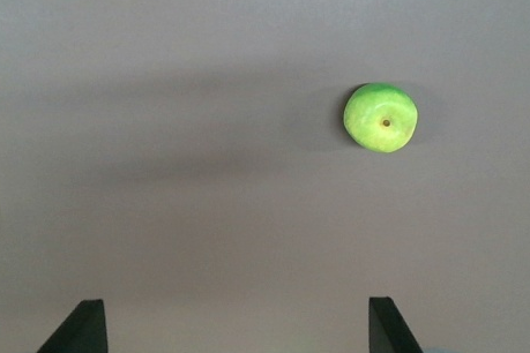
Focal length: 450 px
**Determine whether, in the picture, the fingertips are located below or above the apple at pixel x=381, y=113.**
below

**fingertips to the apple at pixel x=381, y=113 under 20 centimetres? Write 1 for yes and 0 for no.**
0

